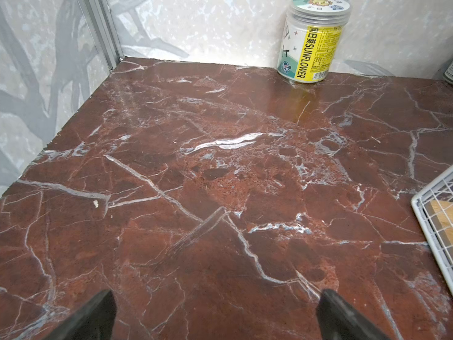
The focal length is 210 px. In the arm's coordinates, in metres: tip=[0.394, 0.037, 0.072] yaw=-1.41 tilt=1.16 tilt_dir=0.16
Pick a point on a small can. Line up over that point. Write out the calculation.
Small can: at (316, 21)
Going straight down, the gripper lands at: (216, 322)
Error right in the image ≈ 0.131 m
Error up in the image ≈ 0.300 m
Image right, in the arm's axes = (cos(yaw), sin(yaw)) = (cos(-1.41), sin(-1.41)) = (0.160, -0.987)
Image up, in the arm's axes = (-sin(yaw), cos(yaw)) = (0.987, 0.160)
Move = error right × image right + error up × image up = 0.131 × (0.160, -0.987) + 0.300 × (0.987, 0.160) = (0.317, -0.081) m
New position = tip + move = (0.394, 0.037) + (0.317, -0.081) = (0.711, -0.044) m
Length of the move = √(0.317² + (-0.081)²) = 0.327 m
Lined up before the move (within 0.02 m)? 0.327 ≥ 0.02, so no
